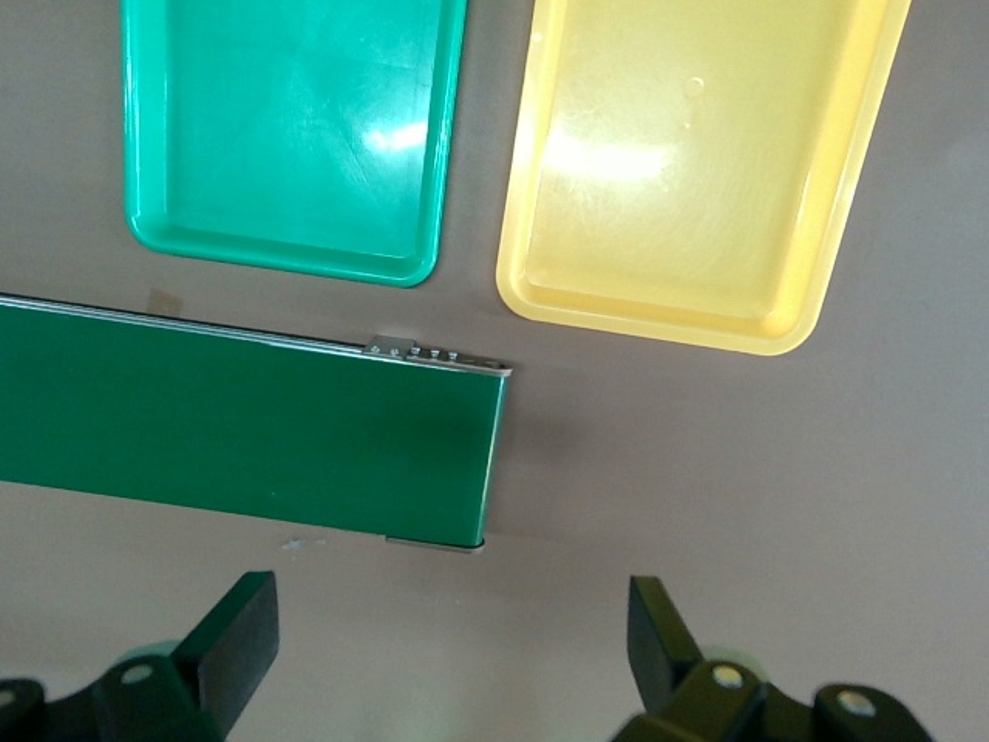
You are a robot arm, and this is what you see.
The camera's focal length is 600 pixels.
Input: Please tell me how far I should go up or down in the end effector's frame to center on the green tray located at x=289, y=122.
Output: 22.3 cm up
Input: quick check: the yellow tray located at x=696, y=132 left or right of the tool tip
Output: right
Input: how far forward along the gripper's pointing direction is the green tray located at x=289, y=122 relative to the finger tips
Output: approx. 34.3 cm
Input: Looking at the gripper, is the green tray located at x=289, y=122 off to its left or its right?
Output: left
